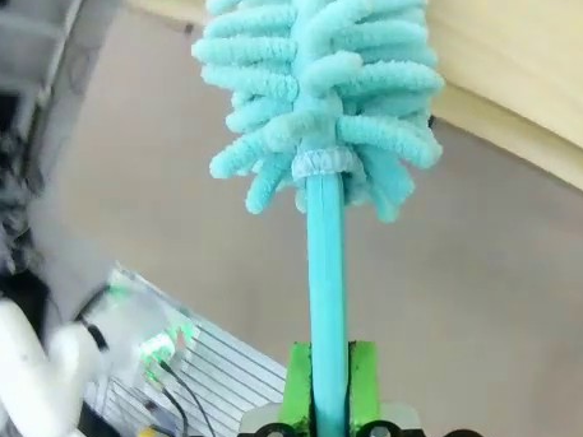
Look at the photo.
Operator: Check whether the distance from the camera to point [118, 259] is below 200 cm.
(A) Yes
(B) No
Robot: A
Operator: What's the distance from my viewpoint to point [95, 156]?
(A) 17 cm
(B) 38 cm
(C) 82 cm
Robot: C
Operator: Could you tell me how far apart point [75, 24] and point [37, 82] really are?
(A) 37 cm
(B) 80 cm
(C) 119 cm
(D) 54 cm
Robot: A
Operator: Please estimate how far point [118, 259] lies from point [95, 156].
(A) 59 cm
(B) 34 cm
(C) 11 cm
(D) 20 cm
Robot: D
